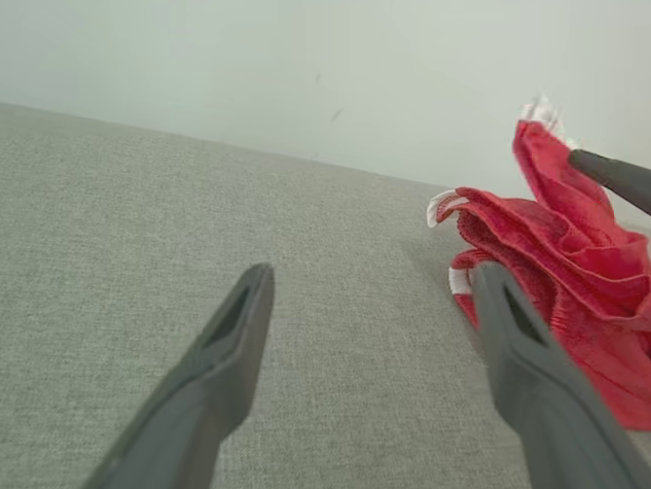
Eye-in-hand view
The z-distance from the camera to point [299, 75] is 530 mm.
The segment joining point [456, 485] and point [299, 75] has a length of 441 mm.
Point [27, 381] lies at roughly 178 mm from the camera.
Measured in 3D, the distance from point [103, 288] to point [74, 170] is 107 mm.
Of point [74, 170] and point [289, 77], the more distant from the viewpoint is point [289, 77].
